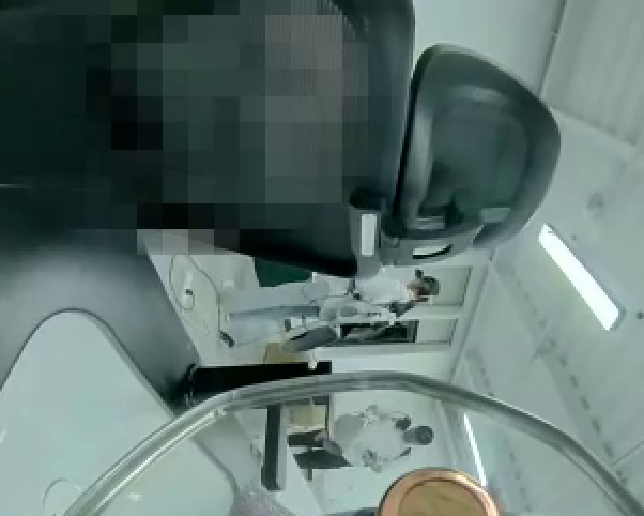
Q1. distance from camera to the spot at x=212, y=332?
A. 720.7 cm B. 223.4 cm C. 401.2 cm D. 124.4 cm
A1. B

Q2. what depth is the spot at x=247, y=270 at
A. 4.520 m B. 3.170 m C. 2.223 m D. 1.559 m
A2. B

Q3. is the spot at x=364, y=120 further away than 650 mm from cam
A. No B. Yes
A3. A

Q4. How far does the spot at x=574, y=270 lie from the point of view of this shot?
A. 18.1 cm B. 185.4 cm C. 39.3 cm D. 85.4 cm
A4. B

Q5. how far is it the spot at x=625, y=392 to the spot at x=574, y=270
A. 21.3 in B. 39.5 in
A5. B

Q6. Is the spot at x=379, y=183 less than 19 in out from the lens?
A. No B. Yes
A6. B

